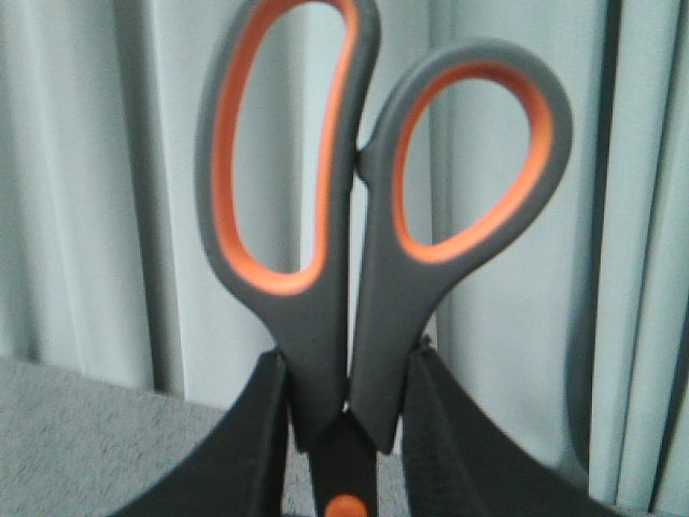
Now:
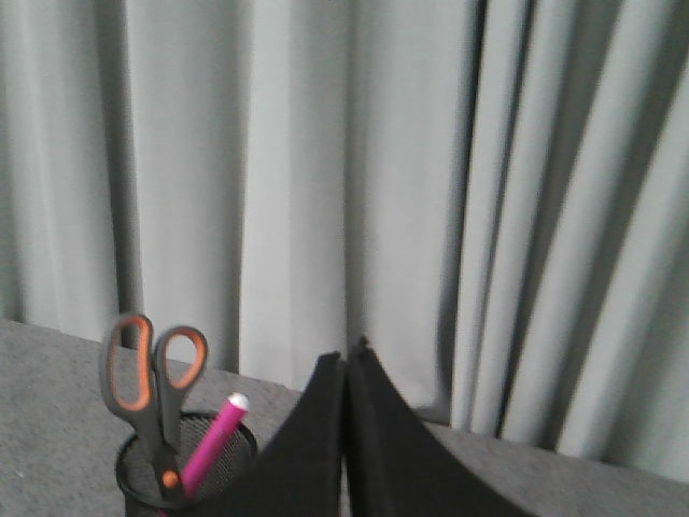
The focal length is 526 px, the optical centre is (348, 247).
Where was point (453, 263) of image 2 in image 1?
[593, 276]
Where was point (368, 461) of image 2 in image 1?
on the gripper
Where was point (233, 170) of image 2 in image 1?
[289, 167]
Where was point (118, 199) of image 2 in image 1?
[147, 211]
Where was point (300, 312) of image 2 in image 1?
hidden
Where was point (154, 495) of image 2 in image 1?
out of view
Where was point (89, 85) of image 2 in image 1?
[107, 66]
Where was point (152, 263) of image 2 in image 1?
[190, 288]
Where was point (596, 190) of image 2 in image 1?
out of view
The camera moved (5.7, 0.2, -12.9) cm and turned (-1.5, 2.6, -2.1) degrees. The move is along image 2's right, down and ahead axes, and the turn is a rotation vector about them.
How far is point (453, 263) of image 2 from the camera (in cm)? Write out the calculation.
In image 1: (593, 276)
Lens distortion: small
With the camera's turn undone = (593, 276) rotated by (1.5, -2.6, 2.1) degrees = (563, 270)
Shift in x = 563 - 453 = 110 px
Pixels from centre = 563 - 348 = 215 px
Depth = (focal length × move right - pixels from centre × move ahead) / shift = (526 × 5.7 - 215 × (-12.9)) / 110 = (2998.2 - (-2773.5)) / 110 = 5771.7 / 110 = 52.5 cm
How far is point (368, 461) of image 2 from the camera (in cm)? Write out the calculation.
In image 1: it moves with the camera, so can't triangulate
Depth ≈ 7.3 cm
